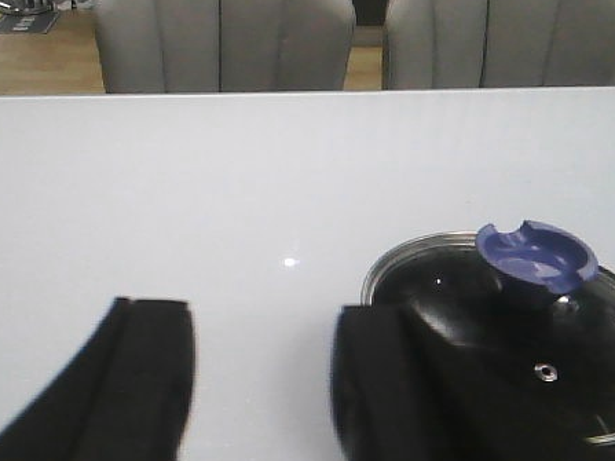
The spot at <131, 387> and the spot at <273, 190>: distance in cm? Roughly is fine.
Approximately 61 cm.
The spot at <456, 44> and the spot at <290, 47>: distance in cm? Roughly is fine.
Approximately 34 cm.
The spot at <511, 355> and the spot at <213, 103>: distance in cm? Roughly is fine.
Approximately 61 cm.
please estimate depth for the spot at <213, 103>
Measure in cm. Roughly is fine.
Approximately 88 cm.
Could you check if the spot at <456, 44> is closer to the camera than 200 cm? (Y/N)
Y.
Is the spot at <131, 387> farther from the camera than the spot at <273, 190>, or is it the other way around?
The spot at <273, 190>.
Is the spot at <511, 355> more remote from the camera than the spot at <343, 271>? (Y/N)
N.
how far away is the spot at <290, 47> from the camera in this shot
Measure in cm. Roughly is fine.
Approximately 132 cm.
